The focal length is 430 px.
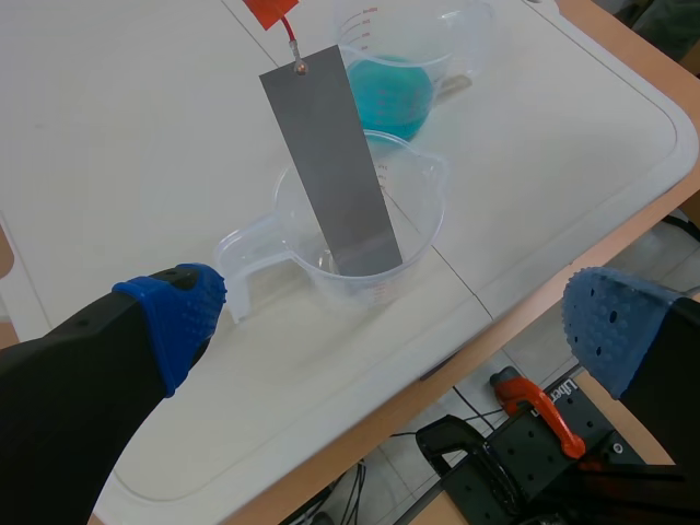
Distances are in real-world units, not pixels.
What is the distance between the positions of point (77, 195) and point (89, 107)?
0.287 ft

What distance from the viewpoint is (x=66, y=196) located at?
1.062 feet

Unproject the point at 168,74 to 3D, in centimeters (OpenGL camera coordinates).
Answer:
(-16.3, 17.3, -37.6)

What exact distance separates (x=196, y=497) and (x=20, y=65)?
1.286ft

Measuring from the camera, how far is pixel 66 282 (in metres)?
0.294

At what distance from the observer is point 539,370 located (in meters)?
1.116

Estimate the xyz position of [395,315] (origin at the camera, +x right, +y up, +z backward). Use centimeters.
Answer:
(2.9, -3.1, -29.7)

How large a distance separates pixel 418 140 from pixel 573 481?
353 millimetres

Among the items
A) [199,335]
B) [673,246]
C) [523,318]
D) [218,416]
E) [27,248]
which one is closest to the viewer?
[199,335]

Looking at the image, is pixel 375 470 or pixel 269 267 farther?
pixel 375 470

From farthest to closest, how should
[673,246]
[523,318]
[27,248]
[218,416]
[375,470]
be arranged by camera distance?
[673,246] → [375,470] → [523,318] → [27,248] → [218,416]

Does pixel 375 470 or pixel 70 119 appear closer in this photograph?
pixel 70 119

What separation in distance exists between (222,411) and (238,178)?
17.4cm

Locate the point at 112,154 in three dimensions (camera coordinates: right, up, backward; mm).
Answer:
(-193, 93, -341)

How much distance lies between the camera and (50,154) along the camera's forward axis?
1.109 ft

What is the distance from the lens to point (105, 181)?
33.1 cm

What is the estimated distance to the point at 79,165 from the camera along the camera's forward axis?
335 millimetres

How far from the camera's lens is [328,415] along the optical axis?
27.0 centimetres

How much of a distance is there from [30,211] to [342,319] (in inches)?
9.71

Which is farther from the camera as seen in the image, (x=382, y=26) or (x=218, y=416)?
(x=382, y=26)

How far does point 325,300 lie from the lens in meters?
0.300

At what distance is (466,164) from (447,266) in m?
0.093

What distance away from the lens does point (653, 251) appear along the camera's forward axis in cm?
119.1
